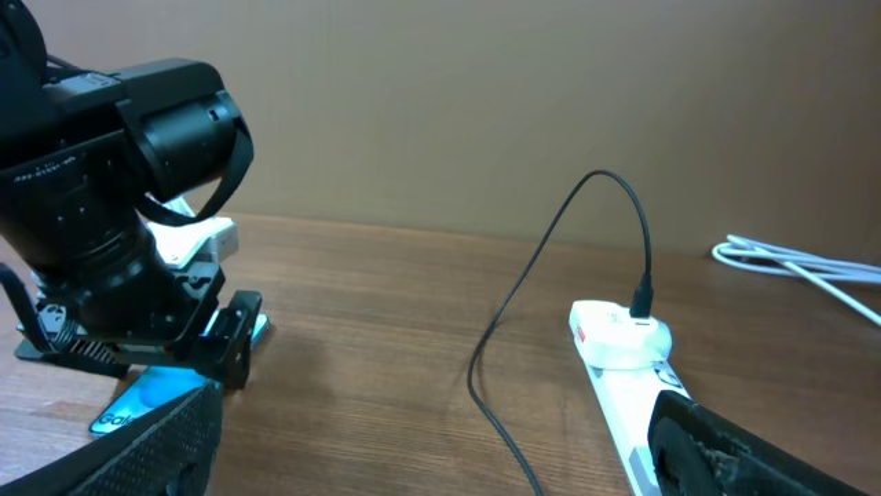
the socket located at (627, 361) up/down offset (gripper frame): 15.2 centimeters down.
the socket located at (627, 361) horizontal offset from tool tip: 14.6 centimeters right.
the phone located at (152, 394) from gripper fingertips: 32.5 centimeters.
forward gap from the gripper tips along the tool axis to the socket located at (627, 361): 20.5 centimeters.
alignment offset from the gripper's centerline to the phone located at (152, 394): 21.3 centimeters left, 16.6 centimeters down.
